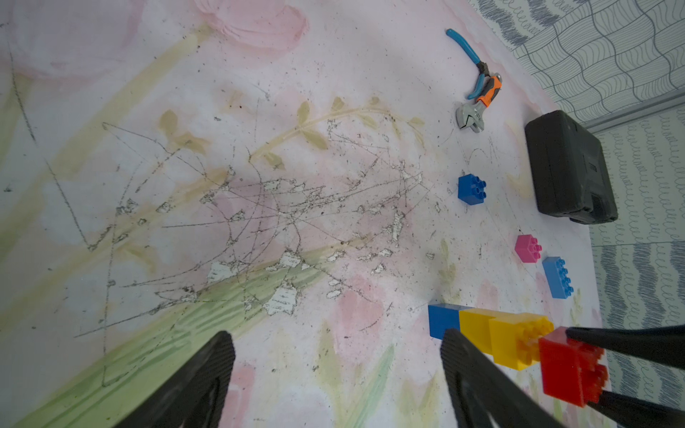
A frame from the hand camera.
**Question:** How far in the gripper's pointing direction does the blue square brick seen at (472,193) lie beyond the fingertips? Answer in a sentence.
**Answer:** I'd say 9.6 inches.

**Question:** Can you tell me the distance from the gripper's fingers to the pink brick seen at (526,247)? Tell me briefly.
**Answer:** Around 16.7 inches to the pink brick seen at (526,247).

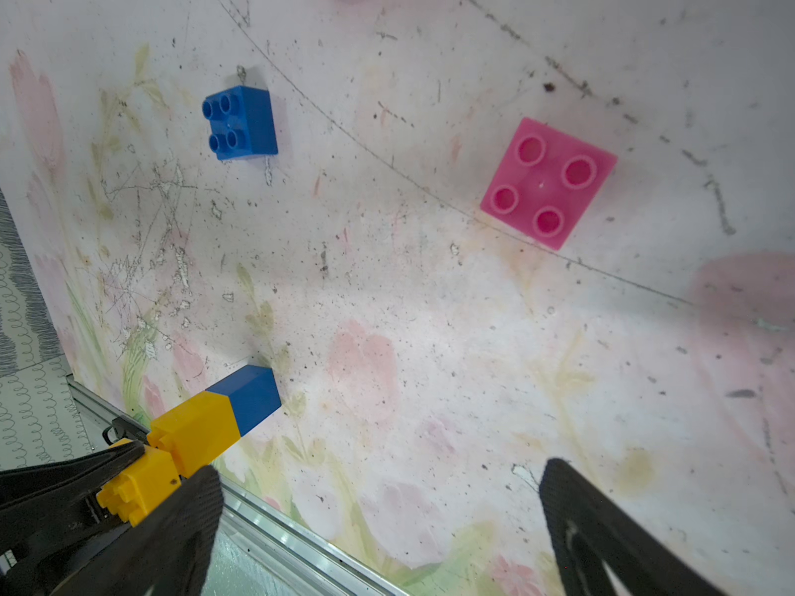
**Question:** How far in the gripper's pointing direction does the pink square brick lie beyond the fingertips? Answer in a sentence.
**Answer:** I'd say 2.1 inches.

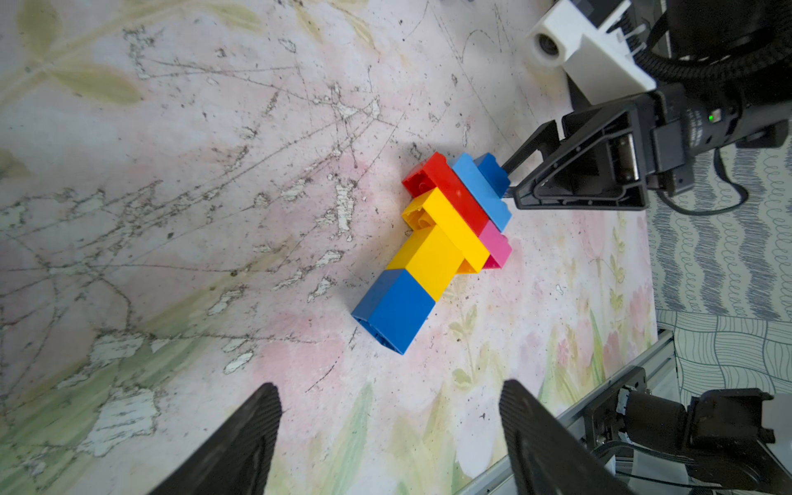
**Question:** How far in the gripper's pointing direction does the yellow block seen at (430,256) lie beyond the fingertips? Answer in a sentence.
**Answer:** I'd say 4.0 inches.

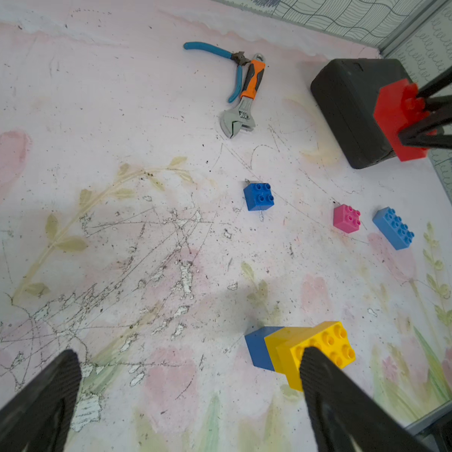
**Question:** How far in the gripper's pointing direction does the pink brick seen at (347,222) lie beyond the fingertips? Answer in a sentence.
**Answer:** I'd say 11.2 inches.

